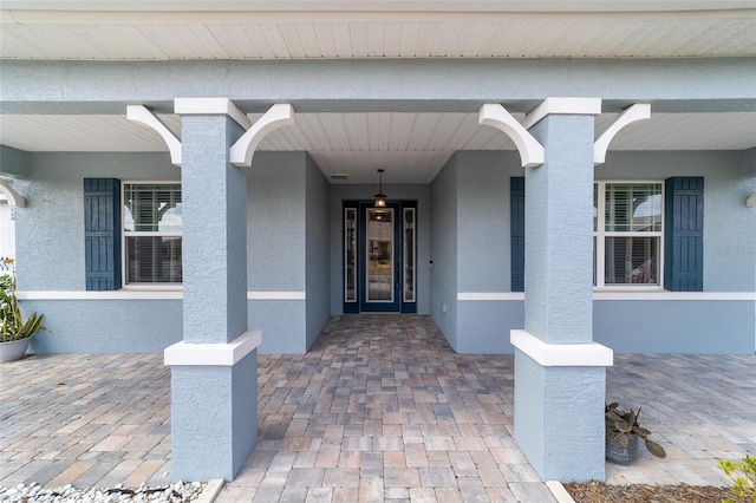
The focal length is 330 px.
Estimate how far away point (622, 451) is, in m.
2.199
